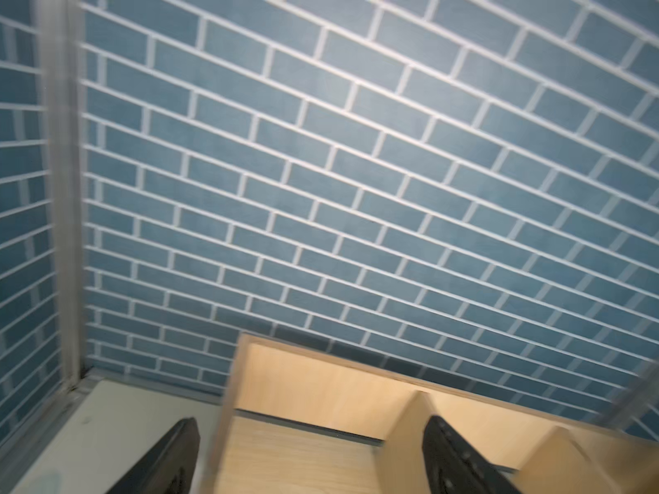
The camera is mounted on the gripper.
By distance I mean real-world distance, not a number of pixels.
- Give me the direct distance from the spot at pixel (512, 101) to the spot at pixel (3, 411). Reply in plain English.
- Roughly 93.1 centimeters in a straight line.
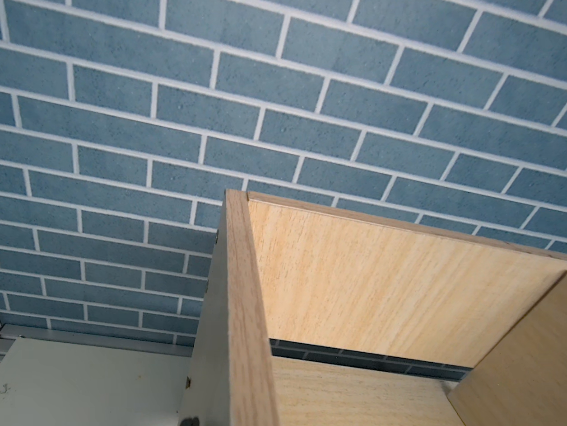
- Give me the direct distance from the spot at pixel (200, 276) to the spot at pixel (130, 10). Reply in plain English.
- Roughly 32.4 centimeters in a straight line.
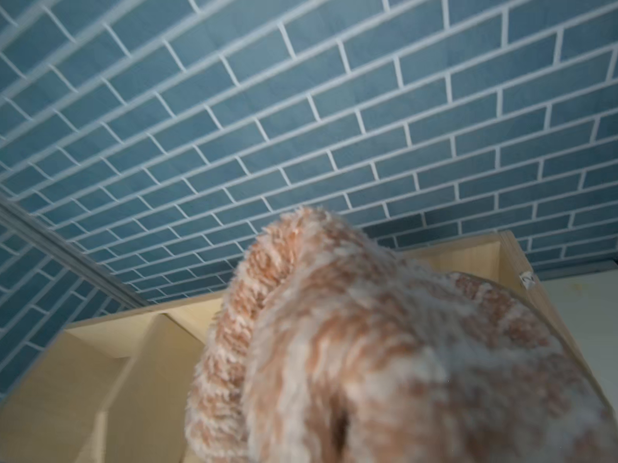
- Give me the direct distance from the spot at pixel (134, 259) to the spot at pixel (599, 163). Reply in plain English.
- Roughly 97.9 centimeters in a straight line.
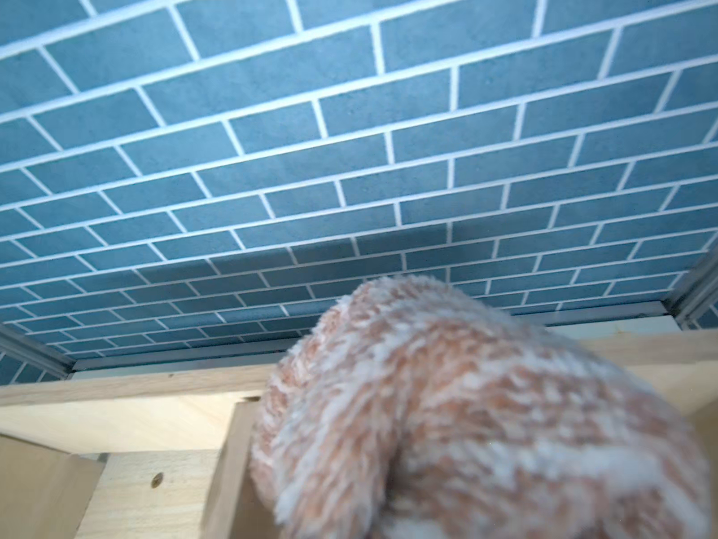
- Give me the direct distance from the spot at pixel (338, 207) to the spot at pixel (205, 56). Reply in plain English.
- Roughly 18.4 centimeters in a straight line.
